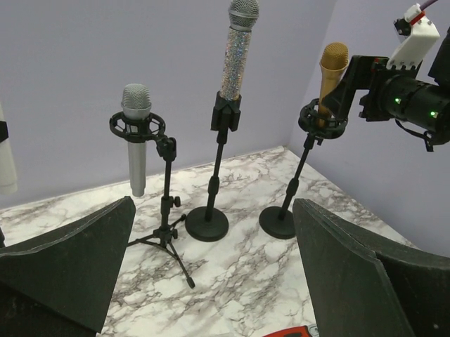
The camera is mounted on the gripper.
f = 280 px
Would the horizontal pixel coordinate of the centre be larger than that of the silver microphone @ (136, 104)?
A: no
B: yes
B
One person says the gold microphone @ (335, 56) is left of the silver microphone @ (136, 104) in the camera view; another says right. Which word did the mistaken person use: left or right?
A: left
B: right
A
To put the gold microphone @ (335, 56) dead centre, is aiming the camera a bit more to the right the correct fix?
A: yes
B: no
A
